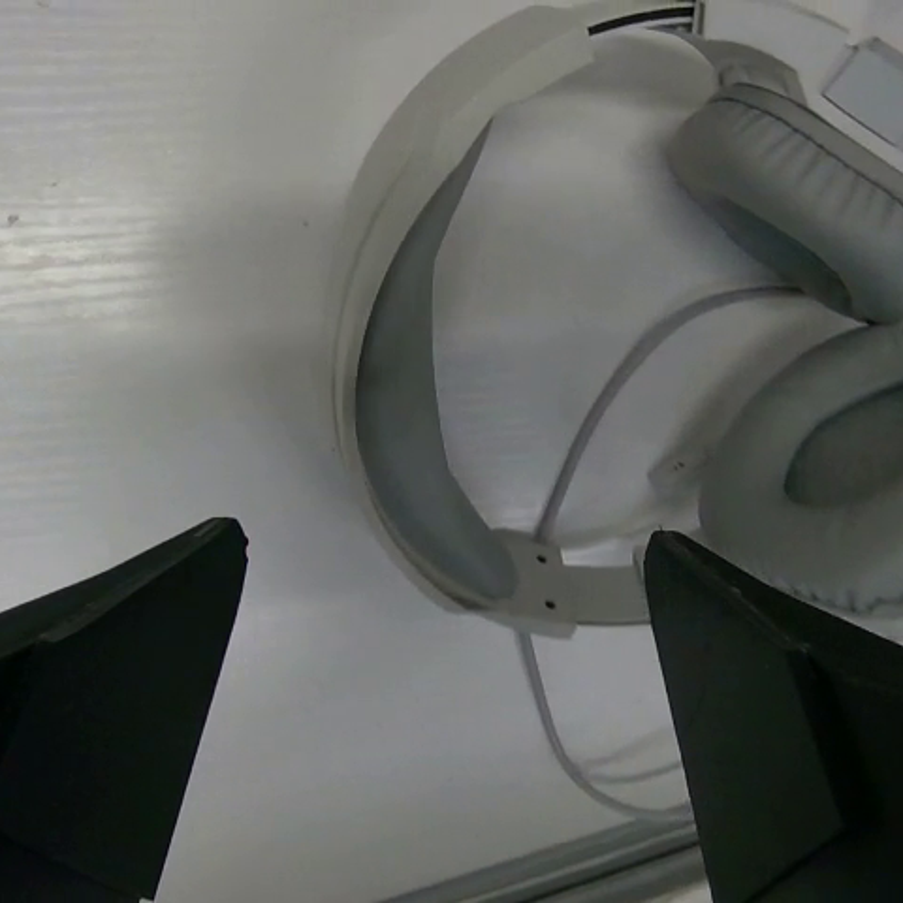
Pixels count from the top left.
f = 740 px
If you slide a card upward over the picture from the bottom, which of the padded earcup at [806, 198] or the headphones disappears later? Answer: the padded earcup
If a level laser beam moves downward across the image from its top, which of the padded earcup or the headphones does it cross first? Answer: the padded earcup
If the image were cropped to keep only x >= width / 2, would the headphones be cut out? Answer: no
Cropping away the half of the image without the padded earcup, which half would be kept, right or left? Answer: right
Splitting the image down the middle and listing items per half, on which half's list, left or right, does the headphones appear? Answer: right
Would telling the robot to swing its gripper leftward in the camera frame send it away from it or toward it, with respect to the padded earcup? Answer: away from it
